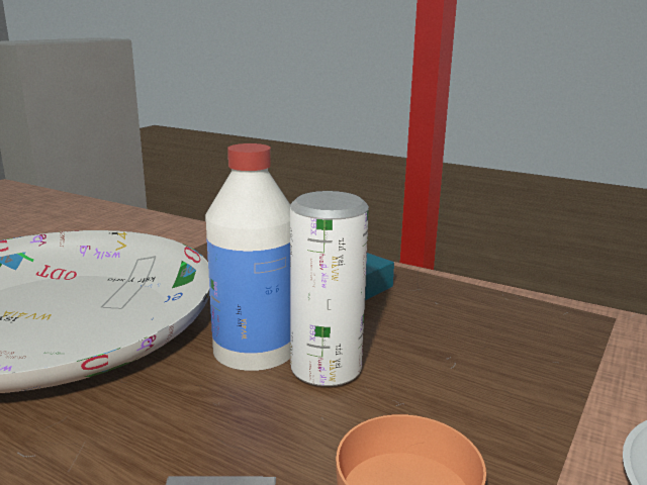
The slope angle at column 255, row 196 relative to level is 58°.
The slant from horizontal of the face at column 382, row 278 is 90°.
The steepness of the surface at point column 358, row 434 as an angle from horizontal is 87°.
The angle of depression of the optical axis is 21°.
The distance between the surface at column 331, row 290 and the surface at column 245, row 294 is 7 cm.
